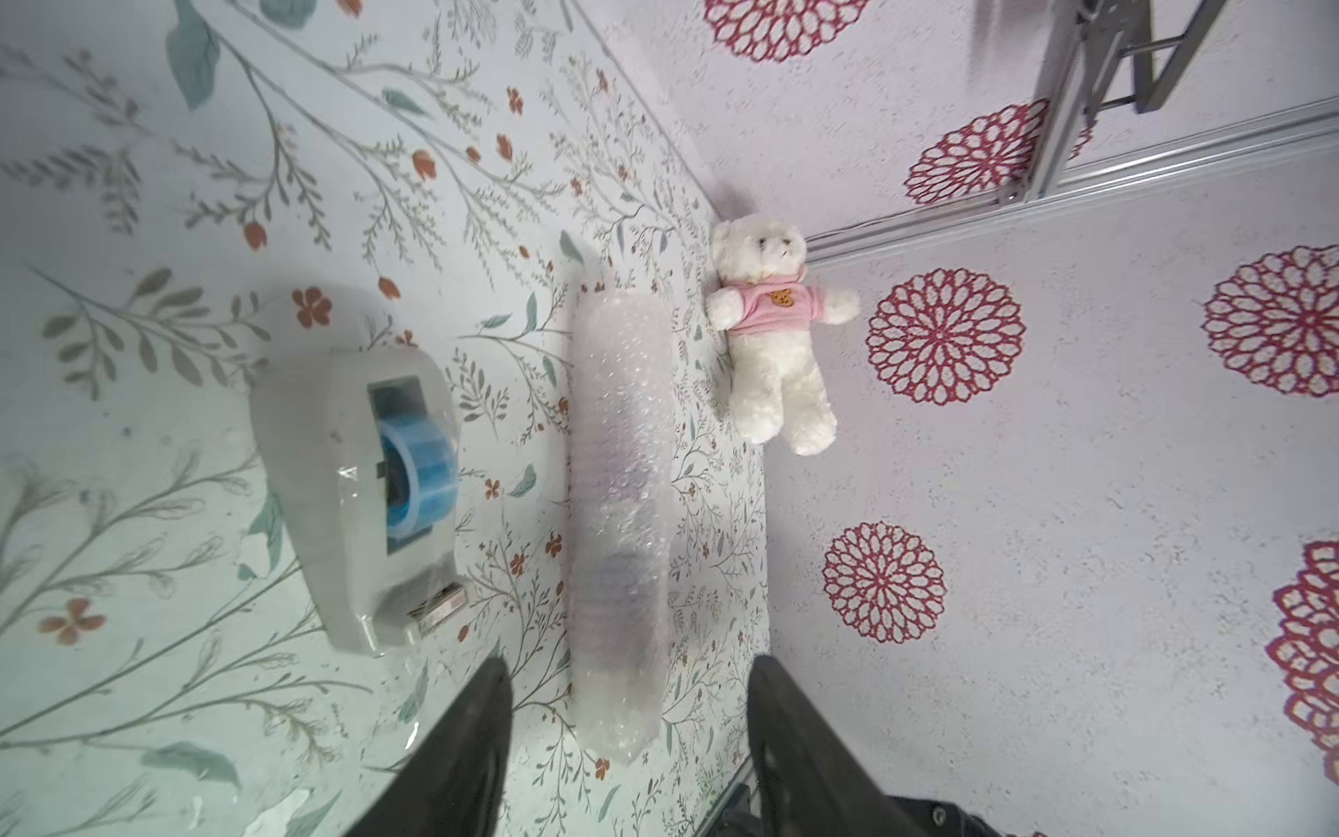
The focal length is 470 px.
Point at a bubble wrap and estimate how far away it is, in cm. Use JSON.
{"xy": [625, 353], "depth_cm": 31.7}
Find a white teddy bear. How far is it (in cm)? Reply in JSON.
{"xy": [764, 309], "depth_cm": 60.7}
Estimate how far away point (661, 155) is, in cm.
51.2
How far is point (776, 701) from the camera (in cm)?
7.9
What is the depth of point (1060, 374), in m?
0.665
